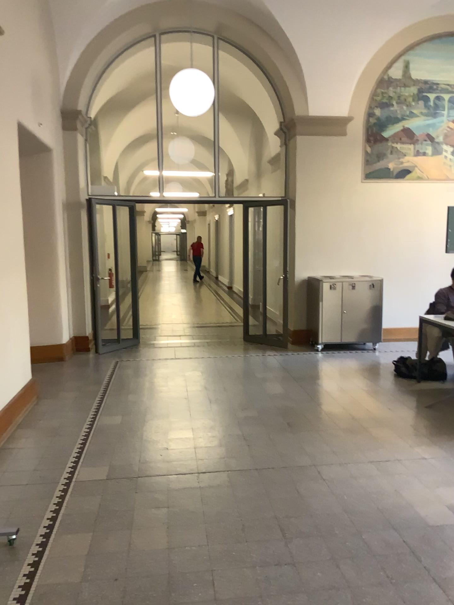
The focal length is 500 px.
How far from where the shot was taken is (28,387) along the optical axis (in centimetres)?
453

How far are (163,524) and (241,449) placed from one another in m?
1.08

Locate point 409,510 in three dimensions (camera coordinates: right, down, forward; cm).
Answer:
(104, 122, 284)

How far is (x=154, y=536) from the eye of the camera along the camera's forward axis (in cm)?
263

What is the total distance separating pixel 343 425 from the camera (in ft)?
13.6

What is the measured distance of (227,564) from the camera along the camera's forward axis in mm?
2404

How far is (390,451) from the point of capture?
11.9 feet

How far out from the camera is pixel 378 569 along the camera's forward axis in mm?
2355

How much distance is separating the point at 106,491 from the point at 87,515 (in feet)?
0.87

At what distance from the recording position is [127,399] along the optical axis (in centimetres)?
478

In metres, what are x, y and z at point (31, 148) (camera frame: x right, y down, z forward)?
(-1.85, -1.39, 4.75)

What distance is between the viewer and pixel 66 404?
465cm

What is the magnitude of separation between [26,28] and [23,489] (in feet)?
13.0

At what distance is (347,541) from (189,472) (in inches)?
46.0

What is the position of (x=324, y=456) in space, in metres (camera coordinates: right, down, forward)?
(0.70, 1.14, 3.57)

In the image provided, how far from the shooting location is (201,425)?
13.7ft
